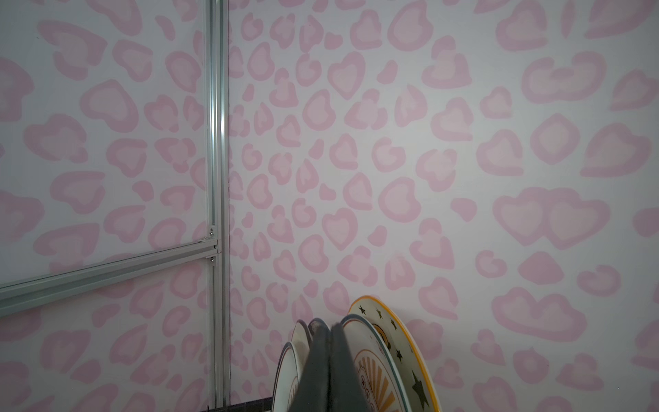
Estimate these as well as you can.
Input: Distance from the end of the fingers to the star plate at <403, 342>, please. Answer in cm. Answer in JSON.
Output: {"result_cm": 15.0}
